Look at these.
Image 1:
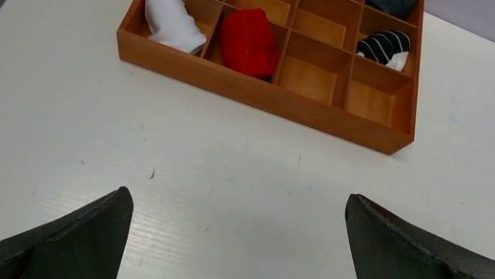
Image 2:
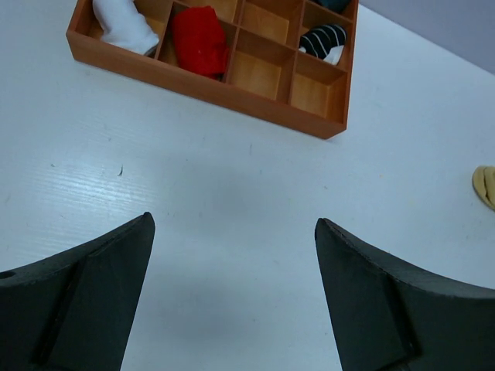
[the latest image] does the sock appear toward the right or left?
right
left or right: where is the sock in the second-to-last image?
left
